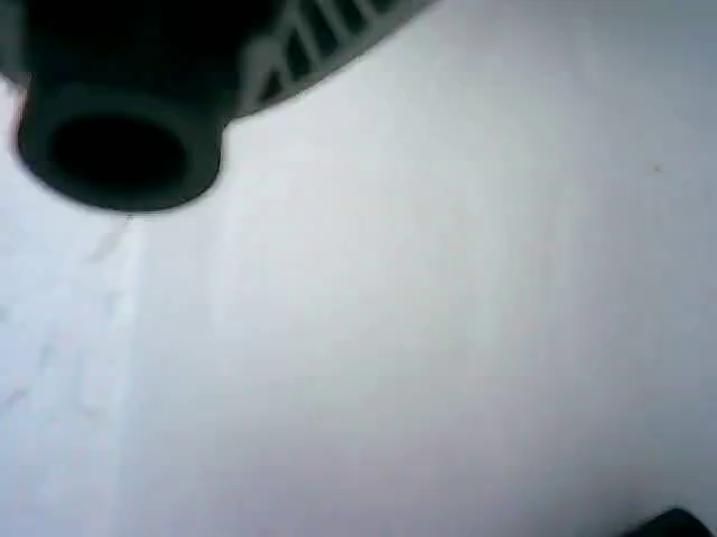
(1) Need depth of the point at 494,106 from the camera. Report lengths in mm. Answer in a sentence.
Solution: That's 218 mm.
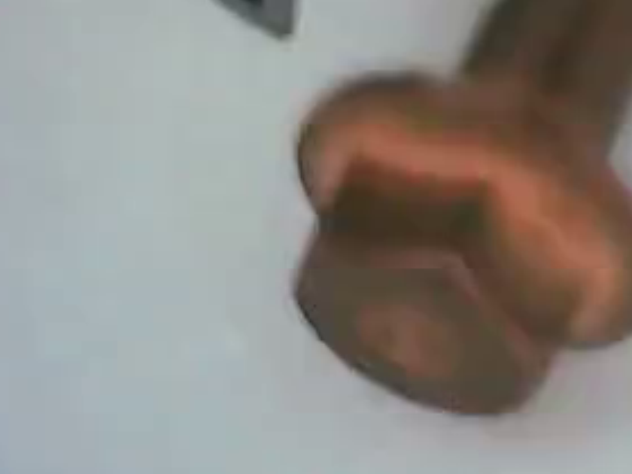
(2) Need depth of the point at 197,32 from the camera. Report lengths in mm. Answer in a sentence.
Solution: That's 157 mm.
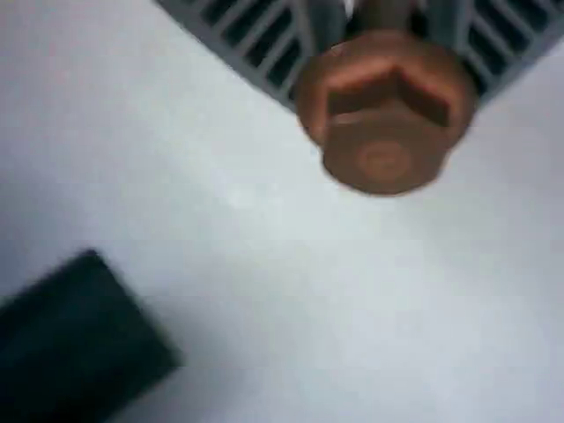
(3) Need depth of the point at 8,66 from the camera. Report lengths in mm. Answer in a sentence.
Solution: That's 137 mm.
